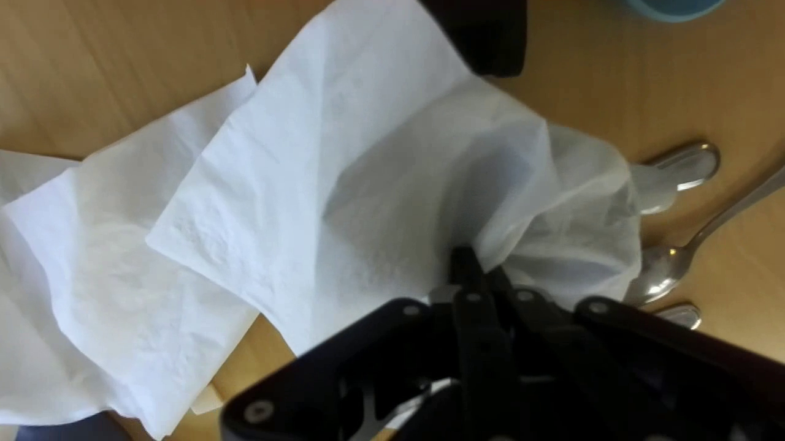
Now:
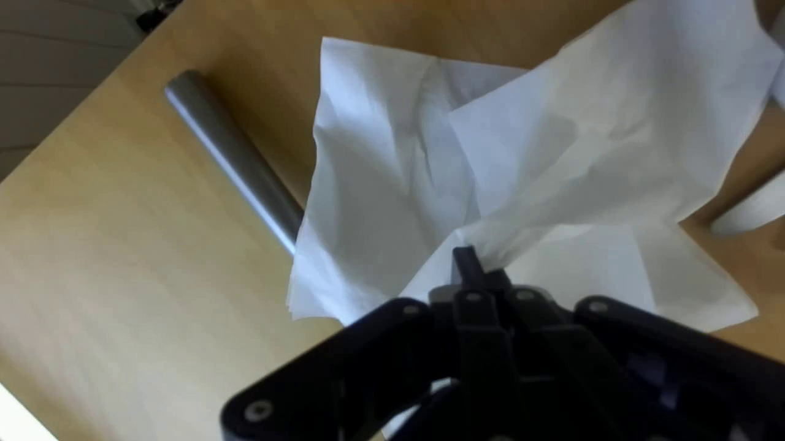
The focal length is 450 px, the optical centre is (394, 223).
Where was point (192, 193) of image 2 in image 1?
out of view
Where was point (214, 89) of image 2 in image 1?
out of view
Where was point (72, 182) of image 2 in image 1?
out of view
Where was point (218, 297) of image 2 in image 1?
out of view
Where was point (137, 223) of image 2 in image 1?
out of view
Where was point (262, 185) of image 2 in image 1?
out of view
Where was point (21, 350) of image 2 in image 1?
out of view
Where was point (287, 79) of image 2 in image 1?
out of view
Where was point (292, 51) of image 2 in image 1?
out of view
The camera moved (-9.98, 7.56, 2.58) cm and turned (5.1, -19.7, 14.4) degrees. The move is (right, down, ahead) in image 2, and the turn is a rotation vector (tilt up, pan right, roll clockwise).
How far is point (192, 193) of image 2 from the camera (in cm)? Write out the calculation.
Same point in image 1: out of view, so can't triangulate
Depth by eye ≈ 26.8 cm
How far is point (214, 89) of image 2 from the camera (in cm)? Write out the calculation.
Same point in image 1: out of view, so can't triangulate
Depth by eye ≈ 24.8 cm
